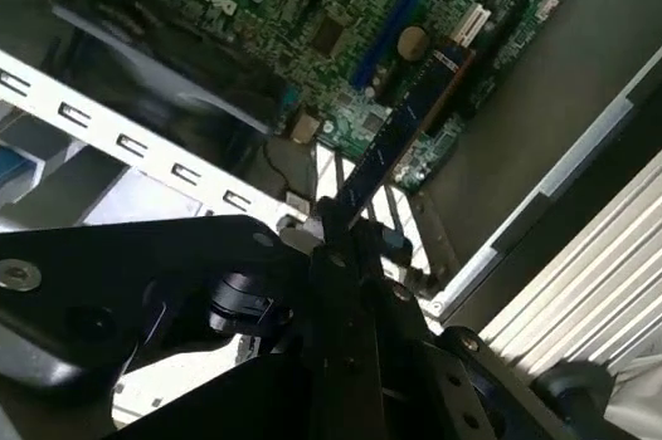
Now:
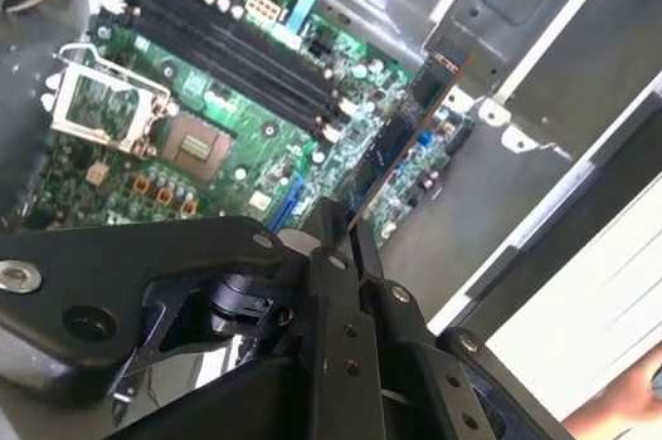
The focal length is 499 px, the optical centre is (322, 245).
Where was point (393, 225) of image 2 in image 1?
[553, 1]
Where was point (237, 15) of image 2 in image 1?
out of view
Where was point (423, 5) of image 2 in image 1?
out of view
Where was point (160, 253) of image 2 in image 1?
on the gripper
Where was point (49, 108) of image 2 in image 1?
out of view
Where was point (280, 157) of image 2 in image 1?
out of view
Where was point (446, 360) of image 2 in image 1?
on the gripper
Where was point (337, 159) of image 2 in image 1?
out of view
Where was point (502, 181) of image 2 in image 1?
out of view
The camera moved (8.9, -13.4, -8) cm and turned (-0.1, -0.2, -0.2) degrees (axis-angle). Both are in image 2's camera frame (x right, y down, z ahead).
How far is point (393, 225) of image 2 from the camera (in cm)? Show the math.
In image 1: (553, 1)
Lens distortion: small
Corrected for the turn = (553, 1) rotated by (0.1, 0.2, 0.2) degrees = (556, 0)
Disparity in y = 0 - 225 = -225 px
Pixels from centre = 0 - 245 = -245 px
Depth = (focal length * move down - pixels from centre * move ahead) / disparity = (499 * (-13.4) - (-245) * (-8)) / (-225) = (-6686.6 - 1960) / (-225) = -8646.6 / (-225) = 38.4 cm
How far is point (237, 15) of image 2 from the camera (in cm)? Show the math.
In image 1: out of view, so can't triangulate
Estimated depth ≈ 29.5 cm
